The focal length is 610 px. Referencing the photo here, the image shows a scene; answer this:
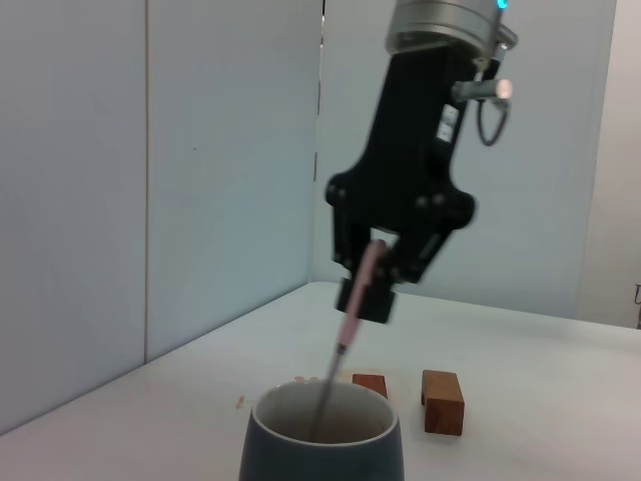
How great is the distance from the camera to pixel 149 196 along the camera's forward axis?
59.8cm

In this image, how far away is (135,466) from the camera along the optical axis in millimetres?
433

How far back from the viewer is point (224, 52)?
0.694m

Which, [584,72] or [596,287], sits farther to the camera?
[596,287]

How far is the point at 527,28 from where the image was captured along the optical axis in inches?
33.64

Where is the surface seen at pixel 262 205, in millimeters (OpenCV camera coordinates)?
(-69, -50, 821)

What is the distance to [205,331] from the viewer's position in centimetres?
72.2

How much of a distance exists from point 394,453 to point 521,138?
26.56 inches

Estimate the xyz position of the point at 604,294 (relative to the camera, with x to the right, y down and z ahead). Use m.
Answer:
(1.128, 0.198, 2.392)

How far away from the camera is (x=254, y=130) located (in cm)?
77.7

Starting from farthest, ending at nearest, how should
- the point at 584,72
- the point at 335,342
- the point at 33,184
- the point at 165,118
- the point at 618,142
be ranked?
the point at 618,142, the point at 584,72, the point at 335,342, the point at 165,118, the point at 33,184

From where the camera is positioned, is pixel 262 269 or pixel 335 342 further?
pixel 262 269

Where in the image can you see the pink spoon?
(359, 293)

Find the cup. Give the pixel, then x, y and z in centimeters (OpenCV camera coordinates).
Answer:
(323, 450), at (0.4, 9.8, 29.1)

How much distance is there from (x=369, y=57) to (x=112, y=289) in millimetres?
559

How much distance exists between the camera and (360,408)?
1.141 feet

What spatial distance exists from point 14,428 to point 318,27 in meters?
0.700

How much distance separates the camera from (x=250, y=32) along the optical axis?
2.435 feet

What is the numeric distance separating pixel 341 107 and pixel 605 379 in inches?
21.36
